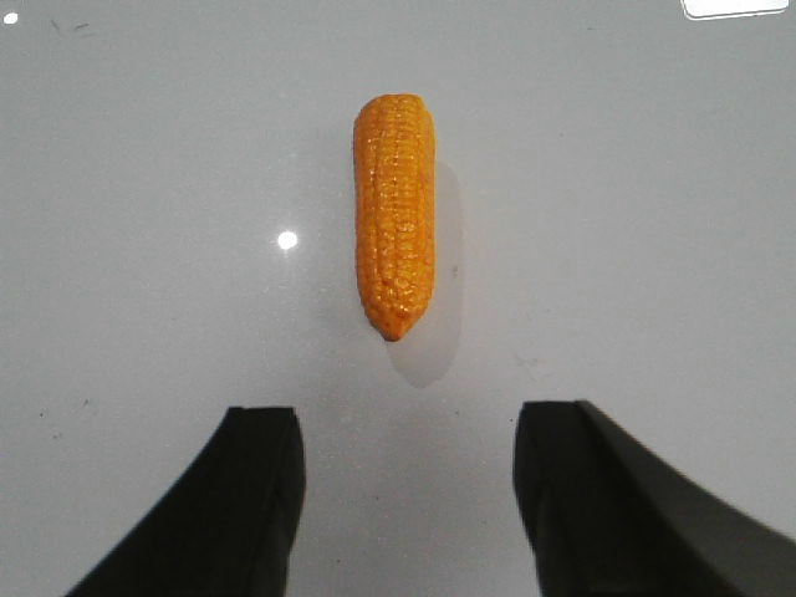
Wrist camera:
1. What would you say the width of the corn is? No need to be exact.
Approximately 4 centimetres
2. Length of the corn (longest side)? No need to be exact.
Approximately 13 centimetres
